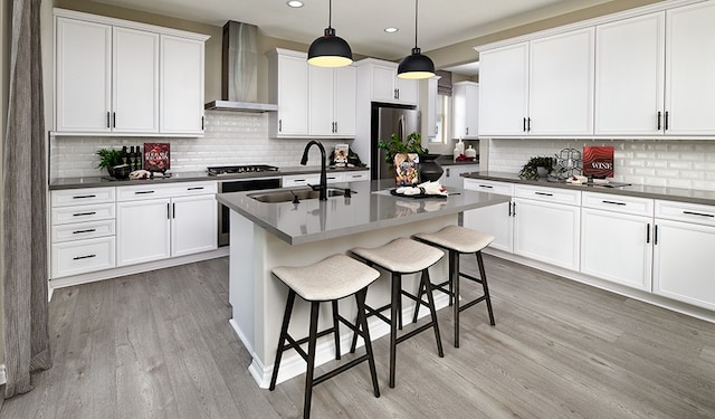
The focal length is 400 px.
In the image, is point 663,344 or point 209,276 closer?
point 663,344

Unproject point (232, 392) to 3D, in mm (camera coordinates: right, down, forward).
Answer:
(-645, 949, 2096)

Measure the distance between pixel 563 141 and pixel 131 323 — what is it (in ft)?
14.6

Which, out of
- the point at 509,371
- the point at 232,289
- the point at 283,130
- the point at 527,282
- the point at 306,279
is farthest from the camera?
the point at 283,130

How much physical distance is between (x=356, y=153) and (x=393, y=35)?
5.45 ft

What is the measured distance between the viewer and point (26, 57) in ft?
6.66

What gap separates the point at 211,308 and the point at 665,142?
13.8ft

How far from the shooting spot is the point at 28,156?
6.72ft

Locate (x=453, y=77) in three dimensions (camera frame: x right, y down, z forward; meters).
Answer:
(1.92, -2.64, 8.11)

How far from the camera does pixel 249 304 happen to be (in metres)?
2.45

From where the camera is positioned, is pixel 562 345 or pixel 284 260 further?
pixel 562 345

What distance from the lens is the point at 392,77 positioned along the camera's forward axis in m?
5.86

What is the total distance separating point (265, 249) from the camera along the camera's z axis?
2109mm

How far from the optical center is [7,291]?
6.57 ft

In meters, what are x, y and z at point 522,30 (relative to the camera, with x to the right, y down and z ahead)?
(1.91, -2.07, 4.69)

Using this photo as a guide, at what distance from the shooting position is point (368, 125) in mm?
5645

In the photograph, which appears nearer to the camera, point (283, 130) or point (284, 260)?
point (284, 260)

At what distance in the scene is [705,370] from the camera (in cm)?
234

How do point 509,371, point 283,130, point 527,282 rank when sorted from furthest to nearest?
point 283,130
point 527,282
point 509,371

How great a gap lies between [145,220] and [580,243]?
13.5 feet

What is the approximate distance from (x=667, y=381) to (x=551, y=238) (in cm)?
187

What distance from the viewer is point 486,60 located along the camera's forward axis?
186 inches

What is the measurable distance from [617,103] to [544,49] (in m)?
0.94
